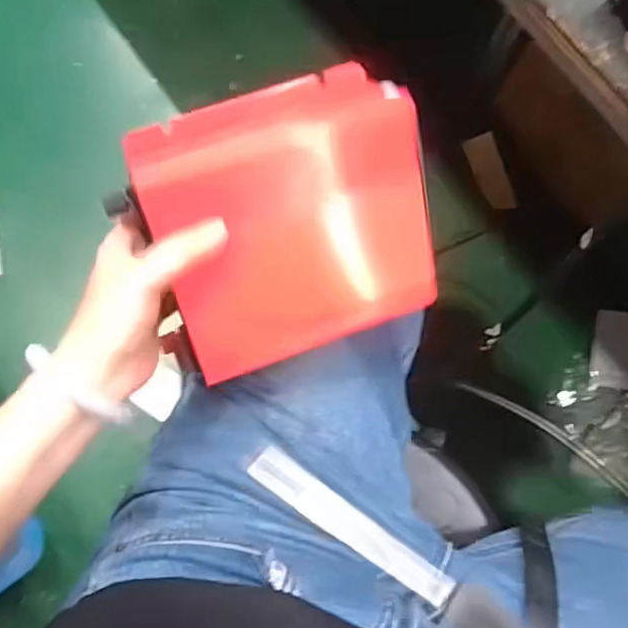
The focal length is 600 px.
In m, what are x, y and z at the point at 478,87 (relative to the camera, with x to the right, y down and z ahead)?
(0.289, -0.397, 1.066)

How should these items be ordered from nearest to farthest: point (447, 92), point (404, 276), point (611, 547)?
point (404, 276) → point (611, 547) → point (447, 92)

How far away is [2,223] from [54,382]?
33.71 inches

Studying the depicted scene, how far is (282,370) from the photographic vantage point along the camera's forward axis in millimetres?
450

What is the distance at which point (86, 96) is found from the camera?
106.5 centimetres

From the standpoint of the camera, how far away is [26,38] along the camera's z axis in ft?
3.422

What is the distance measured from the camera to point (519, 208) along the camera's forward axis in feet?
3.514

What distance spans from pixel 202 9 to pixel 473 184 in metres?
0.590

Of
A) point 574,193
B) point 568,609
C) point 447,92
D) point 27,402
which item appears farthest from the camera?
point 447,92

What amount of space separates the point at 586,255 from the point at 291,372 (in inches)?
30.32

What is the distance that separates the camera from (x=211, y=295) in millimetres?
365

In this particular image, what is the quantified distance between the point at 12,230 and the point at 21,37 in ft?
1.123

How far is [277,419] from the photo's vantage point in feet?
1.443

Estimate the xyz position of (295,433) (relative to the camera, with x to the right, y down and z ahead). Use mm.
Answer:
(-13, 88, 437)

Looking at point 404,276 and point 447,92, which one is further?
point 447,92

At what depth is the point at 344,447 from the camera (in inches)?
17.64

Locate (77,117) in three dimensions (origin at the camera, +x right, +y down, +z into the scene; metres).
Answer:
(-0.428, -0.356, 1.061)

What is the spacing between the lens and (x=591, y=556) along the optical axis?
0.507m

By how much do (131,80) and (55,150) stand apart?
0.190 m

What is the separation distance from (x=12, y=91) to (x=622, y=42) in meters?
1.016

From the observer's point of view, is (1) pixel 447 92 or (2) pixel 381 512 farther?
(1) pixel 447 92

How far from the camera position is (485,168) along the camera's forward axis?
1078 millimetres

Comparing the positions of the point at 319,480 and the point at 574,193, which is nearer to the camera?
the point at 319,480
